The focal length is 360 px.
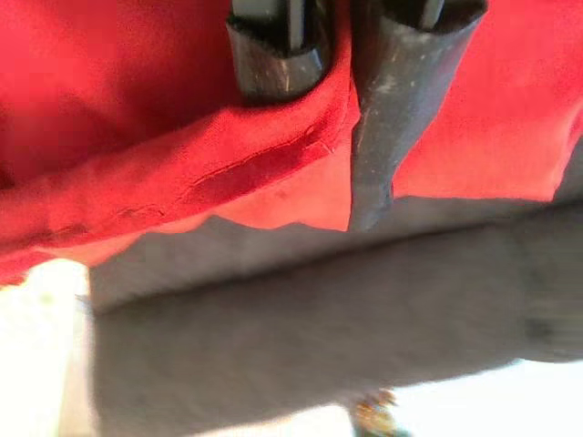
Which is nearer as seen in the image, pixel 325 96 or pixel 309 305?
pixel 325 96

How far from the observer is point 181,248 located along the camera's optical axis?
55.5 cm

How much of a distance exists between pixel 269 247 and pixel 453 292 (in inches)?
10.69

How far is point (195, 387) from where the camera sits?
492 millimetres

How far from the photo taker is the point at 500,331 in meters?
0.484

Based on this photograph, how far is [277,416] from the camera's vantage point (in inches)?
19.47

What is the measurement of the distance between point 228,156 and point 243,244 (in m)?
0.500

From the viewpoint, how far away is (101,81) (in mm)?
80

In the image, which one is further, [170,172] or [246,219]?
[246,219]

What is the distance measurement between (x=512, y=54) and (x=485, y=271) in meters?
0.496

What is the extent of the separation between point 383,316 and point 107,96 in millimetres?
466

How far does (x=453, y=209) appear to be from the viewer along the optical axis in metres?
0.550

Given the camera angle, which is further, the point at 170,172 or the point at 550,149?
the point at 550,149

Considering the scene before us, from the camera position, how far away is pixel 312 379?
48.2cm

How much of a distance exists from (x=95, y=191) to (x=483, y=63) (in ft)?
0.276

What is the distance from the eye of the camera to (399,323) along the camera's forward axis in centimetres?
48.4

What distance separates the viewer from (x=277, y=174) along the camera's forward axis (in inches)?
2.36

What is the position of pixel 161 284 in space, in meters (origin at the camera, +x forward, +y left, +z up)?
(0.559, 0.205, -0.096)

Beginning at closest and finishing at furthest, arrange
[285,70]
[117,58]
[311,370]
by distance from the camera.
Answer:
[285,70] < [117,58] < [311,370]

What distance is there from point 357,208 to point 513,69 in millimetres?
46

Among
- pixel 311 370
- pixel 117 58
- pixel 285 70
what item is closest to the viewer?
pixel 285 70

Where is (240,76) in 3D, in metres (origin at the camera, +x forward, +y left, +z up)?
(0.058, 0.008, 0.024)

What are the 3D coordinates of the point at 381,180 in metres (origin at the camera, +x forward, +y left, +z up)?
(0.078, -0.019, 0.009)
